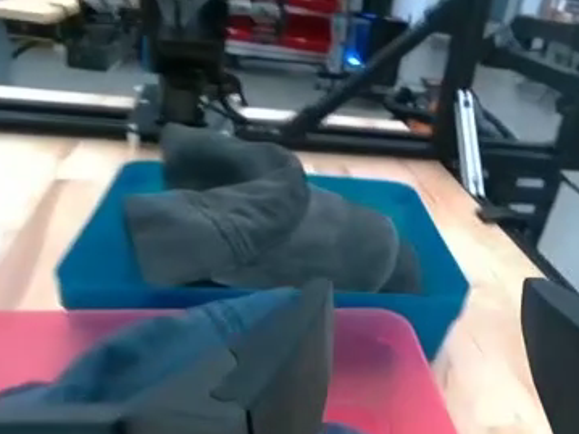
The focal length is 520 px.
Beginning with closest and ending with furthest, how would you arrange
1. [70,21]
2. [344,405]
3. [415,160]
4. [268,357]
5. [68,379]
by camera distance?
1. [268,357]
2. [68,379]
3. [344,405]
4. [415,160]
5. [70,21]

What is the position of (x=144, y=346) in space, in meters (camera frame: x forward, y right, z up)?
(0.226, -0.057, -0.053)

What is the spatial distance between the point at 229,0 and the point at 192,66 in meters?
0.17

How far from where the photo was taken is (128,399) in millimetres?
217

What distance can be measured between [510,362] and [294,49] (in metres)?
3.58

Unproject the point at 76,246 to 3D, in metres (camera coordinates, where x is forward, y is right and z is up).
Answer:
(0.345, -0.127, -0.018)

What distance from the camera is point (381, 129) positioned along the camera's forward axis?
0.79 metres

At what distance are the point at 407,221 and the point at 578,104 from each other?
46.9 cm

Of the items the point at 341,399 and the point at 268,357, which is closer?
the point at 268,357

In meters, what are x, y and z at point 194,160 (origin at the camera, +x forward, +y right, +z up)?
(0.407, -0.068, 0.042)

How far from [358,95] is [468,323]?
474 mm

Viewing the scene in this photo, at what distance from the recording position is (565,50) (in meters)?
0.80

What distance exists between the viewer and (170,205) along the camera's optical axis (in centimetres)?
32.8

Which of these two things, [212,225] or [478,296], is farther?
[478,296]

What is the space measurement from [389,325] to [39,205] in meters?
0.37

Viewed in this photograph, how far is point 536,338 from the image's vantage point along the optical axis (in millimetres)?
90

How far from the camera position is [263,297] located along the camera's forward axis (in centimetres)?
26.0

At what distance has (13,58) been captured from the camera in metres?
2.23

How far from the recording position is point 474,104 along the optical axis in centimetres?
71.8

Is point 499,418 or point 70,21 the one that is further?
point 70,21

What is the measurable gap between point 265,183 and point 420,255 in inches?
5.64

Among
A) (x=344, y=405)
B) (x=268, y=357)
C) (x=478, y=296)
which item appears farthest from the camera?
(x=478, y=296)

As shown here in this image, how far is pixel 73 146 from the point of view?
655 mm
